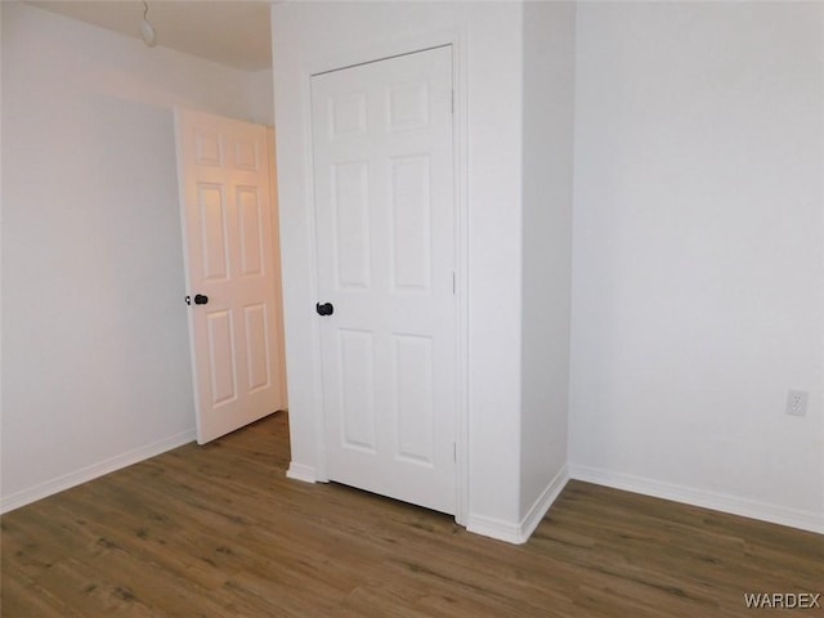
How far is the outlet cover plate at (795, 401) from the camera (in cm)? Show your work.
Edges: (797, 390), (797, 416)
Physical span ≈ 11.2 cm
Span in the image = 416 − 390 = 26 px
Focal length ≈ 530 px
Depth = focal length × physical span / span in the image = 530 × 11.2 / 26 = 228.3 cm
